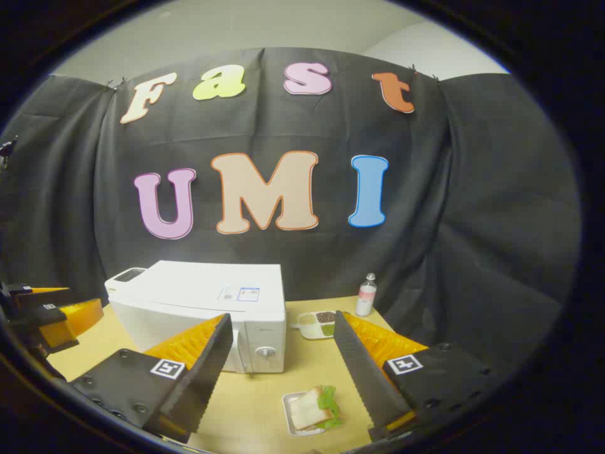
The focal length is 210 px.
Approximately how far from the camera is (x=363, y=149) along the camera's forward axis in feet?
2.244

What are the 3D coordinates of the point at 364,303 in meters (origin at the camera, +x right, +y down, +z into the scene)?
(0.240, 0.320, 0.677)

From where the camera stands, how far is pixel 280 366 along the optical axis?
37.5 centimetres

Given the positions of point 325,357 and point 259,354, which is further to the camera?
point 325,357

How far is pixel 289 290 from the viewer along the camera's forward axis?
30.86 inches

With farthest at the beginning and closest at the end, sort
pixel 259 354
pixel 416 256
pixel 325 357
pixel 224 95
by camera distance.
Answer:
pixel 416 256 → pixel 224 95 → pixel 325 357 → pixel 259 354

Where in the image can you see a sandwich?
(313,406)

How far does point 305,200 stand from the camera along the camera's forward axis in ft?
2.294

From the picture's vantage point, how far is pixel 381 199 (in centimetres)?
74.5

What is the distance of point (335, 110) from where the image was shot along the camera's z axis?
2.080 feet

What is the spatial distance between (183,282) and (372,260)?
713 mm

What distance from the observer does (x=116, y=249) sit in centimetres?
62.5

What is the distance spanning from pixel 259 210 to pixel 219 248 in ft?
0.736

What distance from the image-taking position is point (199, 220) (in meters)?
0.669

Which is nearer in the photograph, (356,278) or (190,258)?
(190,258)

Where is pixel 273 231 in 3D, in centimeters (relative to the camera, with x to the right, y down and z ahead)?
(-10.4, 1.9, 71.2)

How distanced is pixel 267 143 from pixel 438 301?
1.103m

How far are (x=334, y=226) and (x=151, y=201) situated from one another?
0.731m
